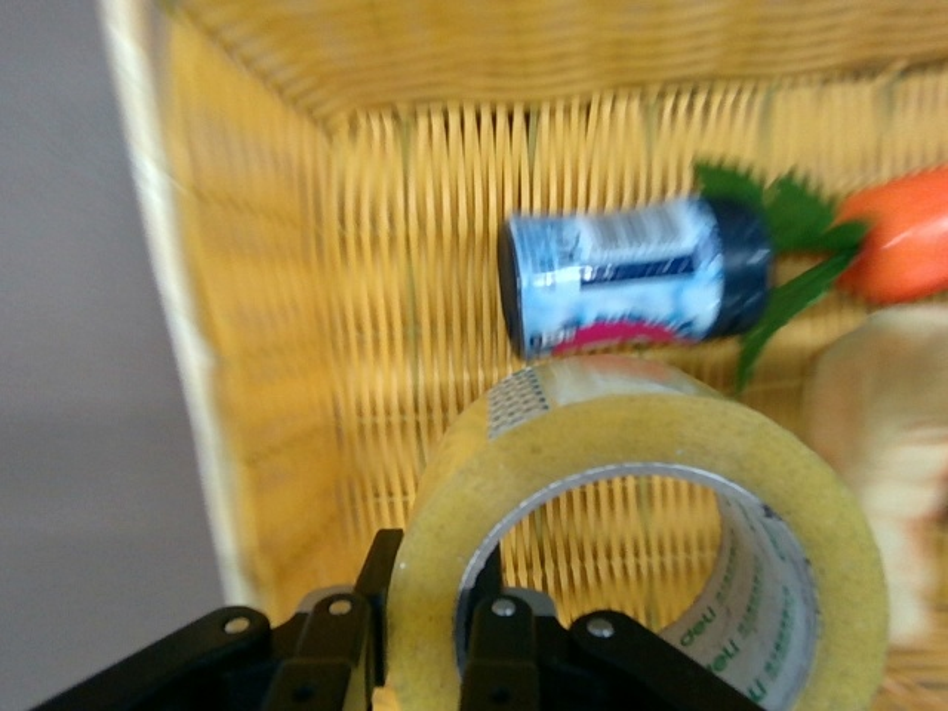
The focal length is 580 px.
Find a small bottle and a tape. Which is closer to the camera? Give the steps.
Small bottle: pixel (676, 270), depth ≈ 16.6 cm
Tape: pixel (785, 621), depth ≈ 13.4 cm
Depths: 13.4 < 16.6
Closer to the camera: tape
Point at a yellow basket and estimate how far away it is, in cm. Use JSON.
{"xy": [336, 154], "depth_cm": 20.0}
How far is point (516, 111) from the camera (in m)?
0.198
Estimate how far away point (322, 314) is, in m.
0.206
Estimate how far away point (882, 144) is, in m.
0.204
